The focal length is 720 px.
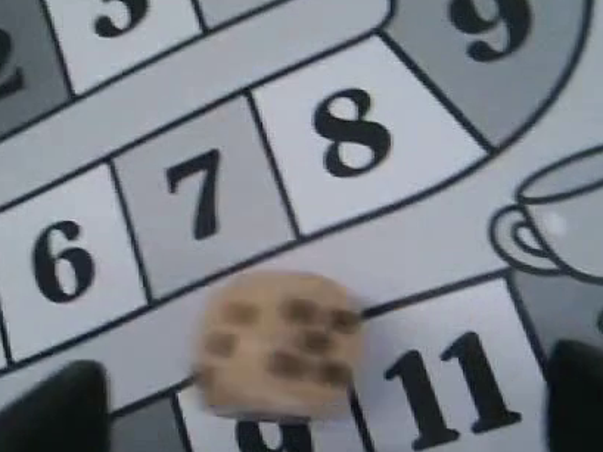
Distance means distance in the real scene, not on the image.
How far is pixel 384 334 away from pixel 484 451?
35mm

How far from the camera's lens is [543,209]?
0.175 meters

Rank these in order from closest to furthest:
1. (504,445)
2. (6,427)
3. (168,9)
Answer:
(6,427)
(504,445)
(168,9)

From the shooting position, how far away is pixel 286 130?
0.196 metres

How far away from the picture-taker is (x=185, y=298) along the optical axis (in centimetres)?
19.6

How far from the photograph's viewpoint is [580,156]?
175 millimetres

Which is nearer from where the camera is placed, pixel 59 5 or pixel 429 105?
pixel 429 105

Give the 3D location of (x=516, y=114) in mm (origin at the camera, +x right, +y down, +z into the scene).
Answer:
(53, -28, 180)

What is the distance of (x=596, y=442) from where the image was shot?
0.103 m

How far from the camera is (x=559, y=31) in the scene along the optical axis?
7.13 inches

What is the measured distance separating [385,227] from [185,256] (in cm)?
5.6

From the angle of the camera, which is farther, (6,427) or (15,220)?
(15,220)

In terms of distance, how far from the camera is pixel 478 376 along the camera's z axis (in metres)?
0.172

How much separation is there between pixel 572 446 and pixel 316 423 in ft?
0.266

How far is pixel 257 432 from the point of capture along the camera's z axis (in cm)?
18.5

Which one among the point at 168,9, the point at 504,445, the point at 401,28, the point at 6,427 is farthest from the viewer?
the point at 168,9

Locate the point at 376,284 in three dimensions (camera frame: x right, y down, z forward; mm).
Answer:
(19, 15, 182)

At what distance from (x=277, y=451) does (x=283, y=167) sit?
0.241ft

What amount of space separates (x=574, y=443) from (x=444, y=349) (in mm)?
66

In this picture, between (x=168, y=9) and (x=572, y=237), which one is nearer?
(x=572, y=237)

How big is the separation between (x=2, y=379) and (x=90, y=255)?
44mm

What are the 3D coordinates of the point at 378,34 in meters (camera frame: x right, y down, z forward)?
(0.020, -0.051, 0.193)

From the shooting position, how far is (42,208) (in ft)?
0.701
